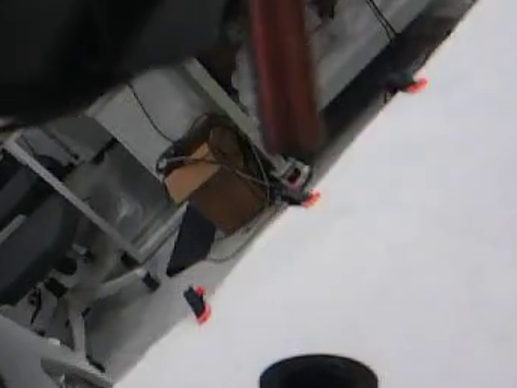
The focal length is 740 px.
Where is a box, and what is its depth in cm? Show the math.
Pixel: (230, 200)
Edges: (188, 155), (264, 209)
Size in pixels = √((264 − 188)² + (209 − 155)²) = 93 px
Actual size ≈ 31.3 cm
Distance from the camera = focal length × actual size ÷ size in pixels = 740 × 31.3 ÷ 93 = 249.1 cm
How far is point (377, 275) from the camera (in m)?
0.59
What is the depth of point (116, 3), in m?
0.14
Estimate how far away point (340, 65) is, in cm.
248.6
